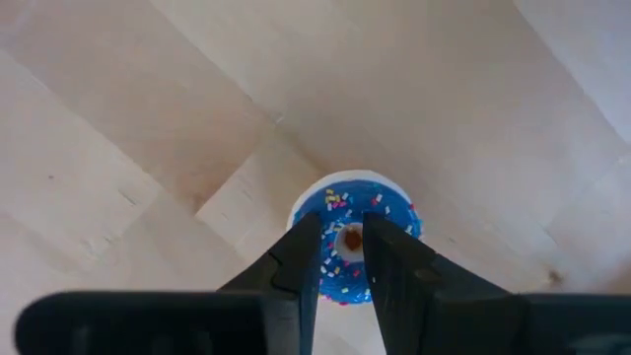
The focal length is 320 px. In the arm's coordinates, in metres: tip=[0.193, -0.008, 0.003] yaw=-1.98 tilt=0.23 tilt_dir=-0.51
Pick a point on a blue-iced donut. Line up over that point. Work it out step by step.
Blue-iced donut: pixel (356, 242)
Where the gripper would land: (346, 231)
Gap right in the image ≈ 0.003 m
Gap up in the image ≈ -0.003 m
Image right, in the arm's axes = (cos(yaw), sin(yaw)) = (cos(-1.98), sin(-1.98)) = (-0.398, -0.917)
Image up, in the arm's axes = (-sin(yaw), cos(yaw)) = (0.917, -0.398)
Move = gap right × image right + gap up × image up = 0.003 × (-0.398, -0.917) + (-0.003) × (0.917, -0.398) = (-0.004, -0.002) m
Target = tip + move = (0.193, -0.008) + (-0.004, -0.002) = (0.189, -0.010) m
Length of the move = √((-0.004)² + (-0.002)²) = 0.004 m
Already lined up (within 0.02 m)? 0.004 < 0.02, so yes
